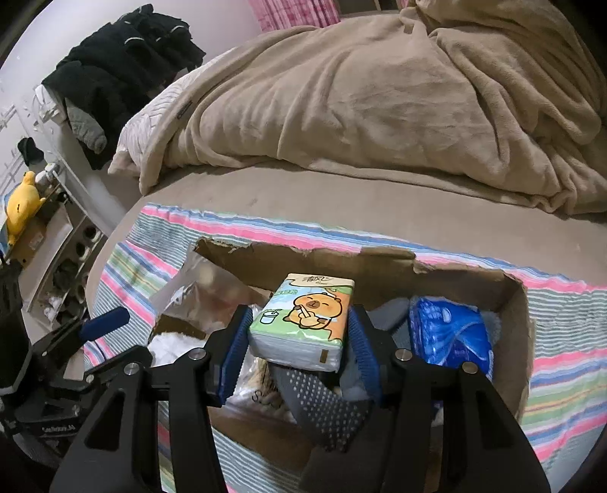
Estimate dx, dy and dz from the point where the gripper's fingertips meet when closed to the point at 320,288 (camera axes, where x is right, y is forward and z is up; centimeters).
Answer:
(1.1, 0.5, 1.3)

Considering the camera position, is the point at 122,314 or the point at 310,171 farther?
the point at 310,171

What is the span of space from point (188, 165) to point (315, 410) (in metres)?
0.63

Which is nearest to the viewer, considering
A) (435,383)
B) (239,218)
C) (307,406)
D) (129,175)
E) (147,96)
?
(435,383)

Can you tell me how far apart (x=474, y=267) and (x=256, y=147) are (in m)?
0.38

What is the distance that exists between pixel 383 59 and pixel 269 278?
1.021 ft

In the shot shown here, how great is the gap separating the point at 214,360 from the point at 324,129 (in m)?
0.31

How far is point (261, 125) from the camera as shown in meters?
0.34

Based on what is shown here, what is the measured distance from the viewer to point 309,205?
0.32m

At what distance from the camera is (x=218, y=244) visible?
19.0cm

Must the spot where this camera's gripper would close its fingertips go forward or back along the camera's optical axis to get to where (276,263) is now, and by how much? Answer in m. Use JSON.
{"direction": "forward", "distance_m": 0.046}

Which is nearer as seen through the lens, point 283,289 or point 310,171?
point 283,289

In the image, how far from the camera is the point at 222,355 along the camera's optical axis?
7.7 centimetres

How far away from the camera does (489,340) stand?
104mm

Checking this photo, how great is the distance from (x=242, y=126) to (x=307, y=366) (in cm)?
37.8

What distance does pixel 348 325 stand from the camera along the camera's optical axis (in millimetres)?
111

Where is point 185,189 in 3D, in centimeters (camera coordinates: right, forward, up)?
(-25.9, 47.2, 13.3)

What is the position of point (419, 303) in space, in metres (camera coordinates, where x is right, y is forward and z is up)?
(0.068, 0.119, -0.032)

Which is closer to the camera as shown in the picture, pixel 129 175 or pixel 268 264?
pixel 268 264

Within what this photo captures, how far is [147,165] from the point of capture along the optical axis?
0.46 metres

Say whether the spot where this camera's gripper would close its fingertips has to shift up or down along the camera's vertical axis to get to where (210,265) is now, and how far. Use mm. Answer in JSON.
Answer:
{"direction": "up", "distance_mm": 23}

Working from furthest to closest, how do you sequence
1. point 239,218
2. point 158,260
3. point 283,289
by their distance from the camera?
point 158,260 → point 239,218 → point 283,289

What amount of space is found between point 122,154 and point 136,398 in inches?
27.83

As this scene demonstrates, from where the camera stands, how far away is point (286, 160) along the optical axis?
378 mm

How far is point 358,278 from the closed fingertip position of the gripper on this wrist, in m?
0.04

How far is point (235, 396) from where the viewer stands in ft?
0.41

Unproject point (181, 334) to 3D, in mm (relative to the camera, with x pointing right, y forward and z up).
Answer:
(-85, 144, -62)
